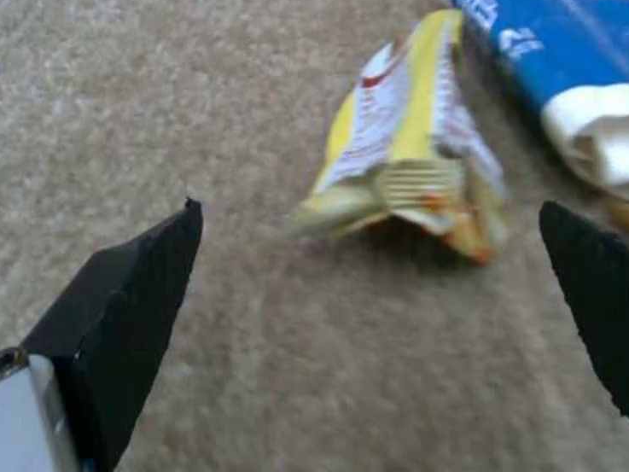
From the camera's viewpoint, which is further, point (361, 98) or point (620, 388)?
point (361, 98)

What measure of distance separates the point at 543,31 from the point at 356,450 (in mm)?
150

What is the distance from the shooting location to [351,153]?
0.490ft

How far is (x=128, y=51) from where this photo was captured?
7.79 inches

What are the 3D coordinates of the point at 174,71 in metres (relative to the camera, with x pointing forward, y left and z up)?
(0.192, 0.064, 0.057)

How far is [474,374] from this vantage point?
12.4cm

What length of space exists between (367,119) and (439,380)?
3.21 inches

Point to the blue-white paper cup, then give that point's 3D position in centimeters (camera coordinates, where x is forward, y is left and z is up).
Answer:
(595,66), at (15.4, -11.1, 5.0)

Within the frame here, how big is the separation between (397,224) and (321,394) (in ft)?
0.181

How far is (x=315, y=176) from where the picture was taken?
0.162 metres

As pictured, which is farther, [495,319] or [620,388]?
[495,319]

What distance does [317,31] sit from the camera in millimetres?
213

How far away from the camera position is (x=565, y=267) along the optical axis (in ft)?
0.355

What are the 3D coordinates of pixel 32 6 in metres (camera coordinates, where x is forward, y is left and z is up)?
(0.215, 0.142, 0.087)

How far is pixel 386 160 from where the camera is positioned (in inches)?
4.74

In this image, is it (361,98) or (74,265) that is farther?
(361,98)

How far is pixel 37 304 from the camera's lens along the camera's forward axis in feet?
0.436

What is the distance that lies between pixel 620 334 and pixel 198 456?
0.105m
